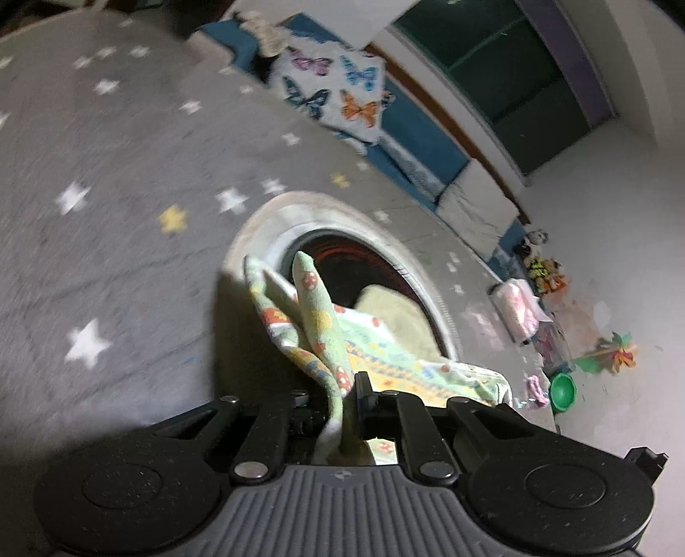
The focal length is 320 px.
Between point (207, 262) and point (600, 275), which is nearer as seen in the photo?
point (207, 262)

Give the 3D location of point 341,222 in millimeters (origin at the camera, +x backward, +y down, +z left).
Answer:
(-352, -88, 4)

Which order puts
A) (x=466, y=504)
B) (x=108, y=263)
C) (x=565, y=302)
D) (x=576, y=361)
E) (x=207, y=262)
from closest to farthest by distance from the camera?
(x=466, y=504)
(x=108, y=263)
(x=207, y=262)
(x=576, y=361)
(x=565, y=302)

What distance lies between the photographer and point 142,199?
184 mm

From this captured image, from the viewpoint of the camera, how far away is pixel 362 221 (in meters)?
0.385

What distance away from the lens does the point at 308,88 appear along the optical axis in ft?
3.743

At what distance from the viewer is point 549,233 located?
2317mm

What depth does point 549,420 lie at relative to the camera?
1.909ft

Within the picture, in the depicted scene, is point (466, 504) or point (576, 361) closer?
point (466, 504)

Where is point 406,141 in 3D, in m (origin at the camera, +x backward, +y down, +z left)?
(-1.733, -0.961, -0.369)

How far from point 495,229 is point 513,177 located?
3.406ft

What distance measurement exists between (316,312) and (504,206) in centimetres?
221.9

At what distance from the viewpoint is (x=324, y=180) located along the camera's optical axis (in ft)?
1.224

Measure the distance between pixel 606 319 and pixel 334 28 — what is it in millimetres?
2519

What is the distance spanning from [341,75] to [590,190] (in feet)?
7.656

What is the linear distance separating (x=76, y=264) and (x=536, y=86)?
3202mm

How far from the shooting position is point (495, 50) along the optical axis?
1785 millimetres

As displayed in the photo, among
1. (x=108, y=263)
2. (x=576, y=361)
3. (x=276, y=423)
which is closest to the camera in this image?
(x=276, y=423)

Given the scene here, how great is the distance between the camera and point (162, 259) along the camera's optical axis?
0.179m

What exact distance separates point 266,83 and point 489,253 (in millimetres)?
1829

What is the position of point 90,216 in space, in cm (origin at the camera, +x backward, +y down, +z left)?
(-14.9, -5.4, 16.2)

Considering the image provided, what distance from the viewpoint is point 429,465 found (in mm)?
60

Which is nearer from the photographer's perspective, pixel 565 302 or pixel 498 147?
pixel 565 302
